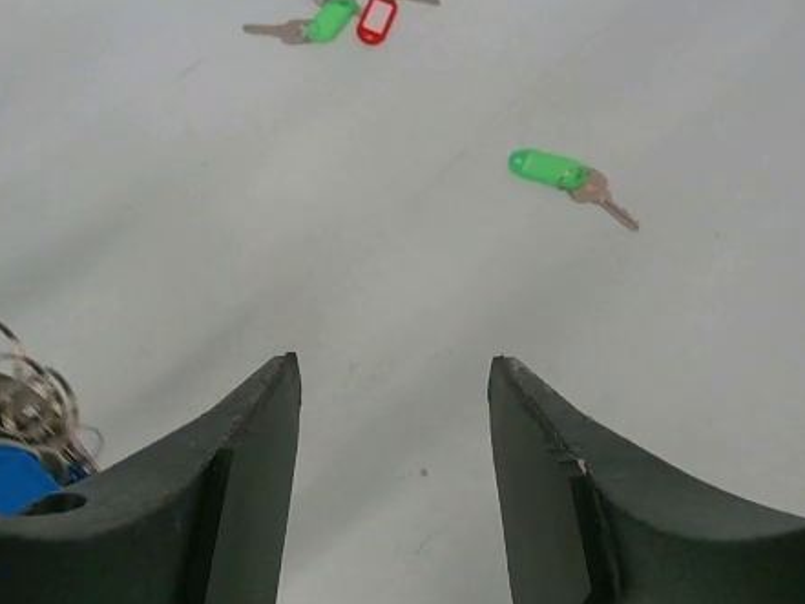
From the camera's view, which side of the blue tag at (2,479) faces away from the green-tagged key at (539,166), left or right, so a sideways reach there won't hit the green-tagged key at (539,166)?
left
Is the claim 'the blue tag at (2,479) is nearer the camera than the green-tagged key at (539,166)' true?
yes
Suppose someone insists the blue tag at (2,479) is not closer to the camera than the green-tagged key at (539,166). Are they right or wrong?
wrong
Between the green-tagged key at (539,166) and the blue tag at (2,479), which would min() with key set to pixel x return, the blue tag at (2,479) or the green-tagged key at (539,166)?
the blue tag
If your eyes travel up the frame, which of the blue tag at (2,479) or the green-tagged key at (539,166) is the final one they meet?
the green-tagged key
